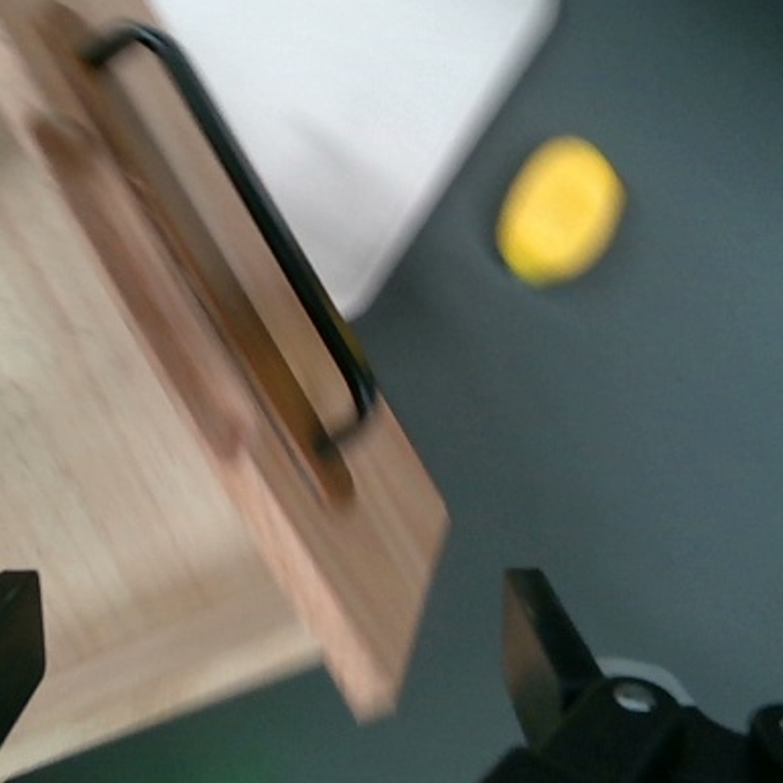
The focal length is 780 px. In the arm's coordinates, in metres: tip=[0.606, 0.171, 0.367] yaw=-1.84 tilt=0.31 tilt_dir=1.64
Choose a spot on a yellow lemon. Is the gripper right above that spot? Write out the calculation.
Yellow lemon: pixel (562, 203)
Going straight down, the gripper lands at: (376, 410)
Gap right in the image ≈ 0.057 m
Gap up in the image ≈ 0.045 m
Image right, in the arm's axes = (cos(yaw), sin(yaw)) = (cos(-1.84), sin(-1.84)) = (-0.266, -0.964)
Image up, in the arm's axes = (-sin(yaw), cos(yaw)) = (0.964, -0.266)
Move = gap right × image right + gap up × image up = 0.057 × (-0.266, -0.964) + 0.045 × (0.964, -0.266) = (0.028, -0.067) m
New position = tip + move = (0.606, 0.171) + (0.028, -0.067) = (0.634, 0.104) m
Distance to move = √(0.028² + (-0.067)²) = 0.073 m
Lined up (within 0.02 m)? 0.073 ≥ 0.02, so no
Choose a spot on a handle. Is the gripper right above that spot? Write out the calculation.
Handle: pixel (333, 329)
Going straight down, the gripper lands at: (376, 410)
Gap right in the image ≈ -0.014 m
Gap up in the image ≈ 0.025 m
Image right, in the arm's axes = (cos(yaw), sin(yaw)) = (cos(-1.84), sin(-1.84)) = (-0.266, -0.964)
Image up, in the arm's axes = (-sin(yaw), cos(yaw)) = (0.964, -0.266)
Move = gap right × image right + gap up × image up = -0.014 × (-0.266, -0.964) + 0.025 × (0.964, -0.266) = (0.028, 0.007) m
New position = tip + move = (0.606, 0.171) + (0.028, 0.007) = (0.634, 0.178) m
Distance to move = √(0.028² + 0.007²) = 0.029 m
Lined up (within 0.02 m)? 0.029 ≥ 0.02, so no
